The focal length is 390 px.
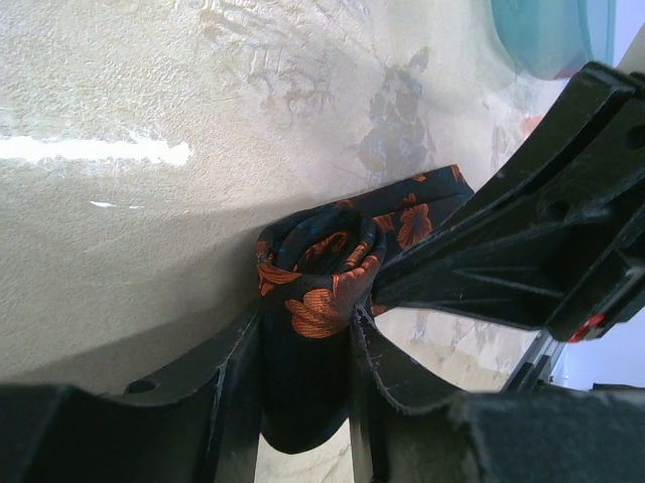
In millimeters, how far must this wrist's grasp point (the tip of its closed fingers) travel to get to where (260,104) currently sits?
85

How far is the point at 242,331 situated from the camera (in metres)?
0.11

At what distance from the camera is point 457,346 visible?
1.115ft

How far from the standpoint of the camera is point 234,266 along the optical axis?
15.3 centimetres

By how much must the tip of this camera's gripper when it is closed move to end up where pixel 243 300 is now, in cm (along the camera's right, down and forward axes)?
(-2.6, -0.2, 0.9)

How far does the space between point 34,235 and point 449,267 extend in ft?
0.47

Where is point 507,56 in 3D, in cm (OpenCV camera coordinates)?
(18.8, -19.8, 41.0)

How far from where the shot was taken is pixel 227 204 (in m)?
0.15

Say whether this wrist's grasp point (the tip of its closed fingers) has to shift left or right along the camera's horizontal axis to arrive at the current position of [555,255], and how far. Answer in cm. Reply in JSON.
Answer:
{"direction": "right", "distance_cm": 10.4}

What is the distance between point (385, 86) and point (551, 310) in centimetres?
15.1

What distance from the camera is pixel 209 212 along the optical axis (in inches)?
5.62

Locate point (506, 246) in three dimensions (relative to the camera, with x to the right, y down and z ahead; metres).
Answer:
(0.071, 0.001, 0.158)

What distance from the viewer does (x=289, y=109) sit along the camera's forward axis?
172 millimetres

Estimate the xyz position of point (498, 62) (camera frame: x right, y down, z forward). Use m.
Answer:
(0.169, -0.181, 0.387)

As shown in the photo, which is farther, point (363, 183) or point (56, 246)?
point (363, 183)

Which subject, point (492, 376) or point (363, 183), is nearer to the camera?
point (363, 183)

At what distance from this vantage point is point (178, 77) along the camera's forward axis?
131 mm

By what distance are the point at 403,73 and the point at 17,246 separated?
0.22 meters

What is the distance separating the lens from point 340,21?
19.6 centimetres

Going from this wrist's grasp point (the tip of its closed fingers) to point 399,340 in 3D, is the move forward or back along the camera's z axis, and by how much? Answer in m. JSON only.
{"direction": "forward", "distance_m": 0.112}

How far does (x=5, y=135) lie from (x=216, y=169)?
0.202 feet

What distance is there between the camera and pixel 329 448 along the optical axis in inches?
8.08

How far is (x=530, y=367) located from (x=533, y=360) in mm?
17

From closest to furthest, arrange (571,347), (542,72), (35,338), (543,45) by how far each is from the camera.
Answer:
(35,338)
(543,45)
(542,72)
(571,347)

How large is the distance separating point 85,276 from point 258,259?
0.05 metres

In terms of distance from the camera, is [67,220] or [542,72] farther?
[542,72]

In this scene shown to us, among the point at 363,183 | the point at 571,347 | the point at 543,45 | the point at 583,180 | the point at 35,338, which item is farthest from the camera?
the point at 571,347
